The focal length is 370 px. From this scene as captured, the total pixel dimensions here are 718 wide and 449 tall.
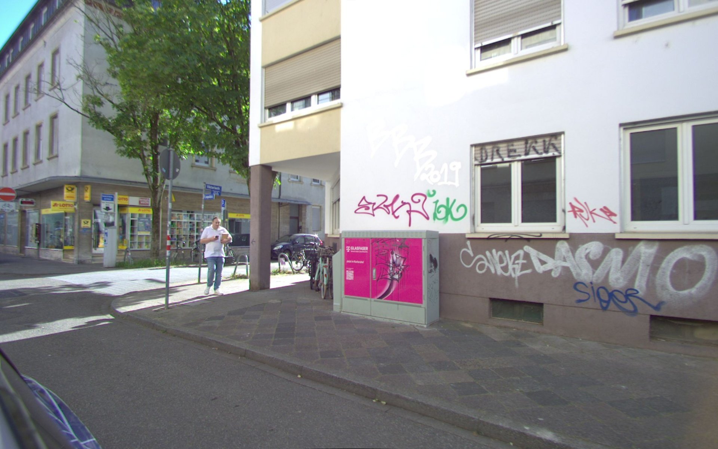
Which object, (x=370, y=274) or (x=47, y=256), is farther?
(x=47, y=256)

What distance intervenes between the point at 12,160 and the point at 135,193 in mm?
12675

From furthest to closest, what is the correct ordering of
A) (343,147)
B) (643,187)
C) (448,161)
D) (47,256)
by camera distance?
(47,256)
(343,147)
(448,161)
(643,187)

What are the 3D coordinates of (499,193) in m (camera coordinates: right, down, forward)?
(2.33, -0.46, 5.97)

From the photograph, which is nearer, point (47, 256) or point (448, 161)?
point (448, 161)

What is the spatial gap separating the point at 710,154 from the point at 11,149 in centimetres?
3368

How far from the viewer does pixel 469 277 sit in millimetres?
6052

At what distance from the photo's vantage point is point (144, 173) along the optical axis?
61.8 ft

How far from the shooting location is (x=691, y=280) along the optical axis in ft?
14.6

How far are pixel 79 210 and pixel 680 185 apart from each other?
2008cm

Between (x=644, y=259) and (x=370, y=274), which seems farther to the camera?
(x=370, y=274)

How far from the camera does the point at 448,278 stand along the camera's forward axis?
6.23 m

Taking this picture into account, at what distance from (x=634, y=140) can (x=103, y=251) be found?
70.0ft

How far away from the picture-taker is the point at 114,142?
17.8 metres

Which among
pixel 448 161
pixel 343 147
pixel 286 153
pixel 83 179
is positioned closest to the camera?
pixel 448 161

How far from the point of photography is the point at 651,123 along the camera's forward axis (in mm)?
4834

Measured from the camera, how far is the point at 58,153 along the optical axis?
1845cm

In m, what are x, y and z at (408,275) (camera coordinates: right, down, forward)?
(0.88, 0.81, 5.98)

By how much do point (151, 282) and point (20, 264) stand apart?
35.7ft

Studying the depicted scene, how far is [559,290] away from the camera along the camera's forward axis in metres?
5.23

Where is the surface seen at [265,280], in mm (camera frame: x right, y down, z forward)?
(-2191, 1391, 9312)

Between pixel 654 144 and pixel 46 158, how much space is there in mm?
24893

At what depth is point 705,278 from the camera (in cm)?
439
